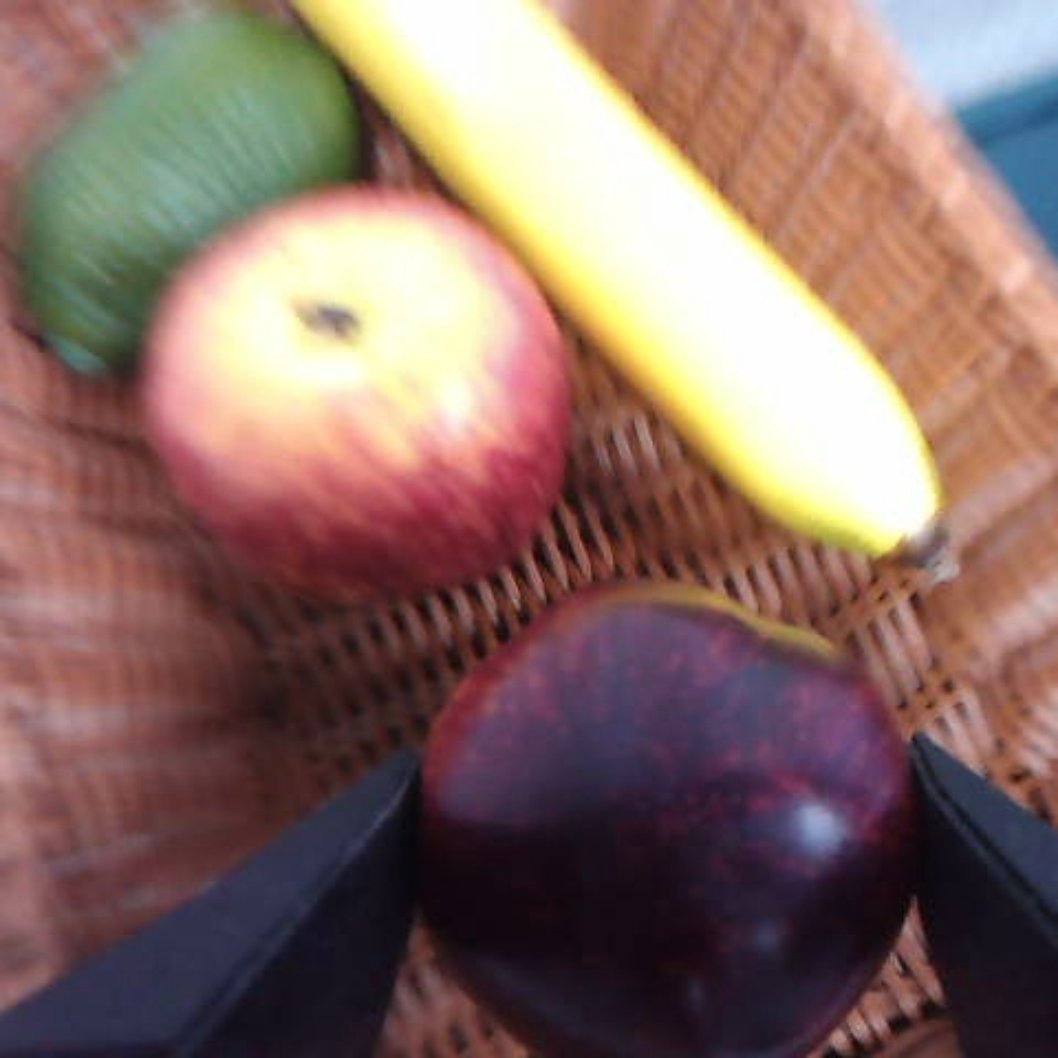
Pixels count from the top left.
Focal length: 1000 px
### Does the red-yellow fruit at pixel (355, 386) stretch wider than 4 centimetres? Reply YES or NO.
YES

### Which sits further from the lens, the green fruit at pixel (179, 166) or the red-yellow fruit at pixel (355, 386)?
green fruit

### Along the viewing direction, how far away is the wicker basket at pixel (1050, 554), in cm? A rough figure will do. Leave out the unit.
18

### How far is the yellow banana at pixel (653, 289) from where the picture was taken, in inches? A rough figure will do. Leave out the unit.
8

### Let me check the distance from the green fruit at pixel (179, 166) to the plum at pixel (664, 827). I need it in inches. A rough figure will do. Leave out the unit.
6

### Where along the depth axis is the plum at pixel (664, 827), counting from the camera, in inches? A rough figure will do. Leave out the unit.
4

